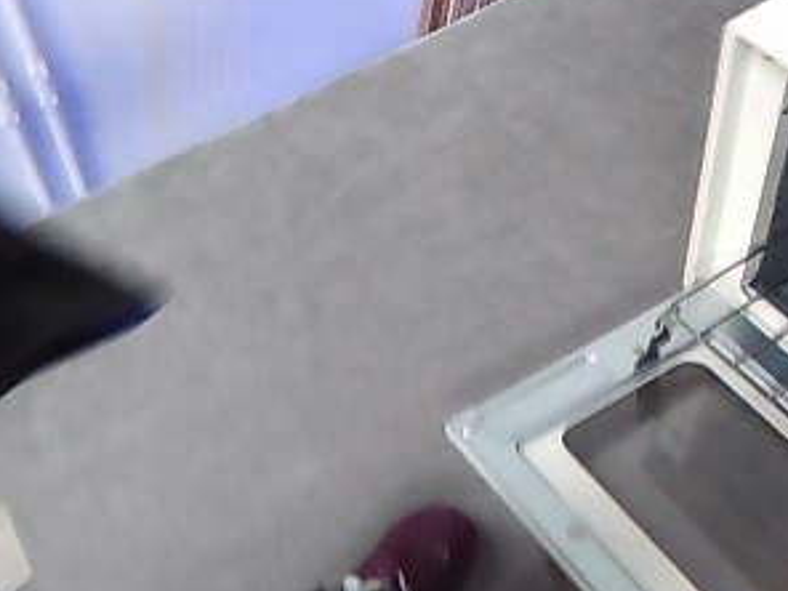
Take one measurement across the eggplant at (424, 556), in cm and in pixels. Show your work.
Real size ≈ 4.4 cm
Endpoints: (391, 528), (463, 588)
Apparent size = √((463 − 391)² + (588 − 528)²) = 94 px
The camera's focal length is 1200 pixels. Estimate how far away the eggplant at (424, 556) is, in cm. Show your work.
Distance from the camera = focal length × real size ÷ apparent size = 1200 × 4.4 ÷ 94 = 56.2 cm
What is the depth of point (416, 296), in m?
0.682
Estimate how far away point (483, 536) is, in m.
0.590
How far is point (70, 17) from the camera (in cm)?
139.5
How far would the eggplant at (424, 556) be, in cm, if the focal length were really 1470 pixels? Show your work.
Distance from the camera = focal length × real size ÷ apparent size = 1470 × 4.4 ÷ 94 = 68.8 cm
